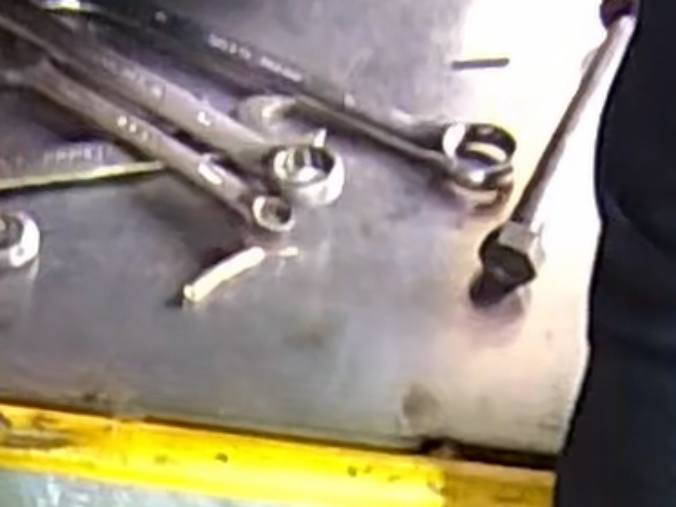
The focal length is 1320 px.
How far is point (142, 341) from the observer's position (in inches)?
14.20

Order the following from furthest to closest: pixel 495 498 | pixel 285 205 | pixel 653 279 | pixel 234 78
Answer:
pixel 234 78
pixel 285 205
pixel 495 498
pixel 653 279

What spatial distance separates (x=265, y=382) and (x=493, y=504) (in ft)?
0.222

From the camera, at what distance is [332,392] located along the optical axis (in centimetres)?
36.2

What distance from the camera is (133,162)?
0.395m

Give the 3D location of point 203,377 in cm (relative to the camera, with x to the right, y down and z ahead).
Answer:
(-3.6, 3.4, 35.8)

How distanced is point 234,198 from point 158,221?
0.077 ft

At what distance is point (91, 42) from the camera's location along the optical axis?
425 mm

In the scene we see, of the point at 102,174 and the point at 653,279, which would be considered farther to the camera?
the point at 102,174

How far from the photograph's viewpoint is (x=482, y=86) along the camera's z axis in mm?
582

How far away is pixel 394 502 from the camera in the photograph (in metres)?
0.343

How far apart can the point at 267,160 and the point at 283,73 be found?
1.93 inches

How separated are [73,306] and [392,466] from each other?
0.319 ft

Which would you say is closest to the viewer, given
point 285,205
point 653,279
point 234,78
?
point 653,279

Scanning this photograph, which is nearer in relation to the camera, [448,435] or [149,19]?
[448,435]

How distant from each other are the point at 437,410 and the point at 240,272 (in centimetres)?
6.8

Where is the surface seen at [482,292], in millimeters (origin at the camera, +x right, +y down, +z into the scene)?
(43, 11, 396)

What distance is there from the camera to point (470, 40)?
1.896 ft

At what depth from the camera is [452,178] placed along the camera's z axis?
41.9 centimetres

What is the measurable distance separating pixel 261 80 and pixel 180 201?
0.192 feet

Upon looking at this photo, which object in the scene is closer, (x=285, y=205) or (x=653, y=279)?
(x=653, y=279)

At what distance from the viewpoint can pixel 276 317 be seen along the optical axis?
37.2 cm

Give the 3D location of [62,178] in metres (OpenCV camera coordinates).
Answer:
(-0.082, -0.022, 0.387)
